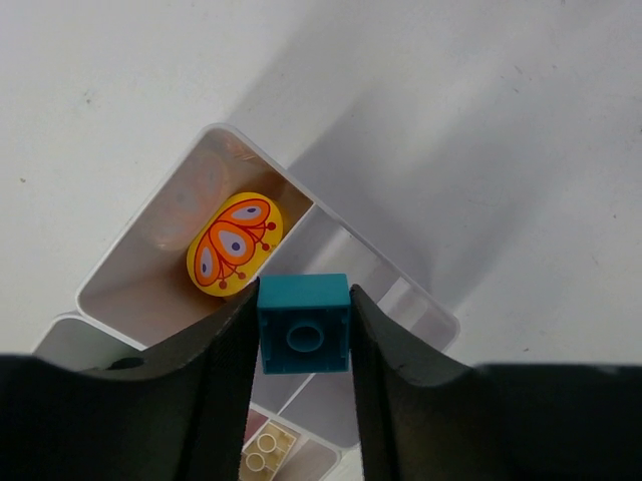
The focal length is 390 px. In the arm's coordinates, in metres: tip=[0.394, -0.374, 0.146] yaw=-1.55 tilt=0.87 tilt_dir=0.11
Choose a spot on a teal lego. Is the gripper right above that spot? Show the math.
Teal lego: at (304, 323)
Going straight down, the gripper lands at: (304, 289)
Offset right in the picture ≈ 0.003 m
Offset up in the picture ≈ -0.009 m
Picture right, in the arm's axes = (cos(yaw), sin(yaw)) = (cos(-1.55), sin(-1.55)) = (0.021, -1.000)
Picture up, in the arm's axes = (-sin(yaw), cos(yaw)) = (1.000, 0.021)
Move = offset right * picture right + offset up * picture up = 0.003 * (0.021, -1.000) + (-0.009) * (1.000, 0.021) = (-0.009, -0.003) m
New position = tip + move = (0.394, -0.374) + (-0.009, -0.003) = (0.385, -0.377) m
Distance to move = sqrt((-0.009)^2 + (-0.003)^2) = 0.009 m
Lined up (within 0.02 m)? 0.009 < 0.02, so yes
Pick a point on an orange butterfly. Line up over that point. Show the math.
Orange butterfly: at (235, 244)
Going straight down, the gripper lands at: (304, 289)
Offset right in the picture ≈ -0.049 m
Offset up in the picture ≈ 0.016 m
Picture right, in the arm's axes = (cos(yaw), sin(yaw)) = (cos(-1.55), sin(-1.55)) = (0.021, -1.000)
Picture up, in the arm's axes = (-sin(yaw), cos(yaw)) = (1.000, 0.021)
Move = offset right * picture right + offset up * picture up = -0.049 * (0.021, -1.000) + 0.016 * (1.000, 0.021) = (0.015, 0.049) m
New position = tip + move = (0.394, -0.374) + (0.015, 0.049) = (0.409, -0.325) m
Distance to move = sqrt(0.015^2 + 0.049^2) = 0.051 m
Lined up before moving (within 0.02 m)? 0.051 >= 0.02, so no
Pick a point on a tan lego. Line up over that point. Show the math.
Tan lego: at (265, 450)
Going straight down, the gripper lands at: (304, 289)
Offset right in the picture ≈ -0.044 m
Offset up in the picture ≈ -0.127 m
Picture right, in the arm's axes = (cos(yaw), sin(yaw)) = (cos(-1.55), sin(-1.55)) = (0.021, -1.000)
Picture up, in the arm's axes = (-sin(yaw), cos(yaw)) = (1.000, 0.021)
Move = offset right * picture right + offset up * picture up = -0.044 * (0.021, -1.000) + (-0.127) * (1.000, 0.021) = (-0.128, 0.041) m
New position = tip + move = (0.394, -0.374) + (-0.128, 0.041) = (0.266, -0.333) m
Distance to move = sqrt((-0.128)^2 + 0.041^2) = 0.134 m
Lined up before moving (within 0.02 m)? 0.134 >= 0.02, so no
